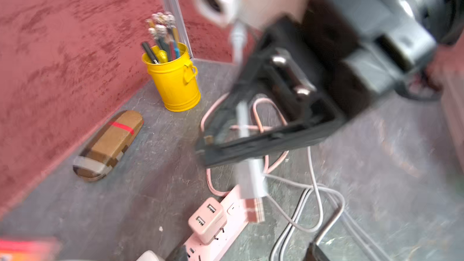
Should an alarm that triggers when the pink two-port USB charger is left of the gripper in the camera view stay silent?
No.
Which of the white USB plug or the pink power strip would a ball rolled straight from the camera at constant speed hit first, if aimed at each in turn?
The white USB plug.
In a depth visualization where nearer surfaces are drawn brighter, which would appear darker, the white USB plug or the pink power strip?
The pink power strip.
